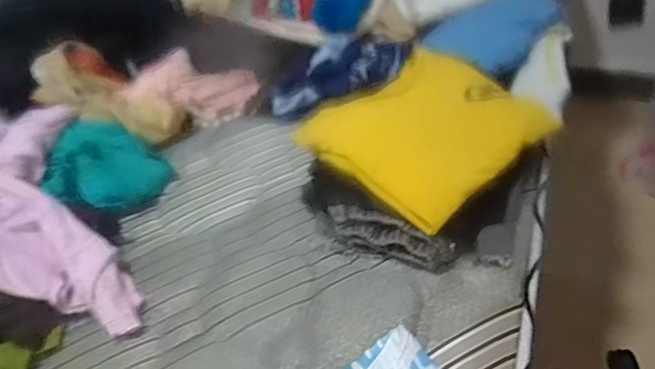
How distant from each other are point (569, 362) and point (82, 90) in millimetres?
1058

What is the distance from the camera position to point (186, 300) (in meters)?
0.622

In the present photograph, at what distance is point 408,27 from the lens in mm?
968

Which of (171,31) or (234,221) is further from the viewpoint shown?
(171,31)

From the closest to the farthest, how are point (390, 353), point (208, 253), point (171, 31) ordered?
point (390, 353), point (208, 253), point (171, 31)

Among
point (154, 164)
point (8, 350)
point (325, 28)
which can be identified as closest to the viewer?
point (8, 350)

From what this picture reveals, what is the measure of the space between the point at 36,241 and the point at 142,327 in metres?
0.148

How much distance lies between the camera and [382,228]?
1.947 ft

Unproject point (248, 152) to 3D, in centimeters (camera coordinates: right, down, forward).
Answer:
(-10.6, -4.4, 78.6)

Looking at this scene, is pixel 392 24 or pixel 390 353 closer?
pixel 390 353

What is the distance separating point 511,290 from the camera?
56.0 cm

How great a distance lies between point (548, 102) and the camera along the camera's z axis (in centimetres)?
73.6

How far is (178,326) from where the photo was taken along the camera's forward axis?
60.2 centimetres

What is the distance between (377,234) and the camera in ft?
1.951

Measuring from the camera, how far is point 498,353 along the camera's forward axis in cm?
52.9

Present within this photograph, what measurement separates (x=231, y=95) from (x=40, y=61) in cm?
27.4

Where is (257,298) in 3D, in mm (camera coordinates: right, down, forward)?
(-73, 122, 609)

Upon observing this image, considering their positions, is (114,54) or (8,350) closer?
(8,350)

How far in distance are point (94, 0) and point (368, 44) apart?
0.468 meters

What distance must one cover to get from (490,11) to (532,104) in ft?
0.975

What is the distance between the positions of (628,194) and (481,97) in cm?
83.8

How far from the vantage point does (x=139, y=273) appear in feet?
2.169

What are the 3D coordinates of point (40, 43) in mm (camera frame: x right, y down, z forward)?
(-457, -227, 955)
